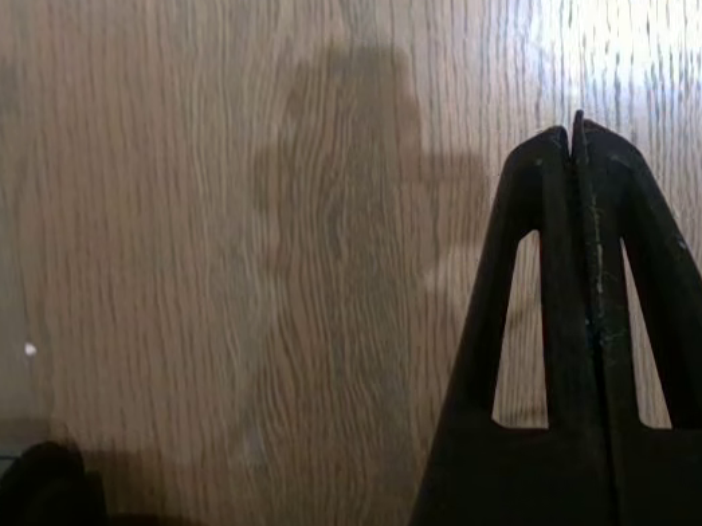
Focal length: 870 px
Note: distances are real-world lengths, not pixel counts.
Between pixel column 30, row 316 and pixel column 694, row 27, the distance is 19 inches.
The z-distance from the camera to pixel column 134, row 501 is 25 inches.
Relative to the camera, pixel column 91, row 69 sits at a depth of 23 inches.
The actual distance between pixel column 91, row 69 and pixel column 375, row 181 is close to 8 inches.
Looking through the camera, pixel column 30, row 316 is about 24 inches away.
